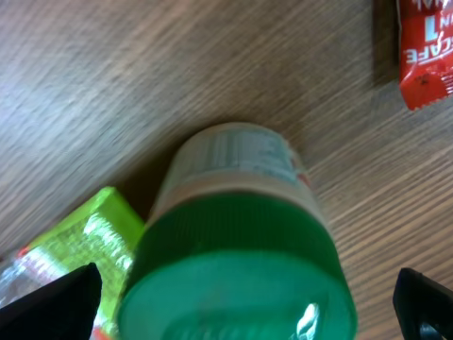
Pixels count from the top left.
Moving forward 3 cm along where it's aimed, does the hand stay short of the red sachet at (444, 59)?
Yep.
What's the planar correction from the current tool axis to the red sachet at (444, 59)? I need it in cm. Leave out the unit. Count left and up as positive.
(-7.6, 6.1)
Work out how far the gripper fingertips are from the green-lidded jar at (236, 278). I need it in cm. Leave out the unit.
2.6
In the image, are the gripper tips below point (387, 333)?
Nope.
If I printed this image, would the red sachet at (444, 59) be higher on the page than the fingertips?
Yep.
